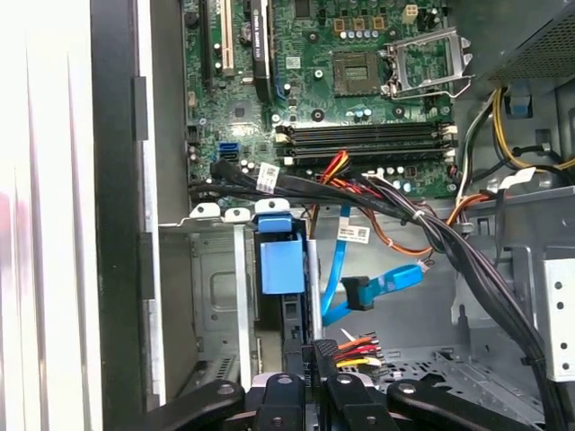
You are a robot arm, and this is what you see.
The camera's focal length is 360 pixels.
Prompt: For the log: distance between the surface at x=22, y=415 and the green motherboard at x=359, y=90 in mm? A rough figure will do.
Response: 436 mm.

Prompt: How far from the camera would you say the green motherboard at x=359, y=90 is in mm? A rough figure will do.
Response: 328 mm.

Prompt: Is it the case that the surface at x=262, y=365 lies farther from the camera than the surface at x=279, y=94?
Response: No.

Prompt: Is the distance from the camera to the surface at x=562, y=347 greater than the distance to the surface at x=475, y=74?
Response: No.

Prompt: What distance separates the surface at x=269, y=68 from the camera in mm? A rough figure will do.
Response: 268 mm.

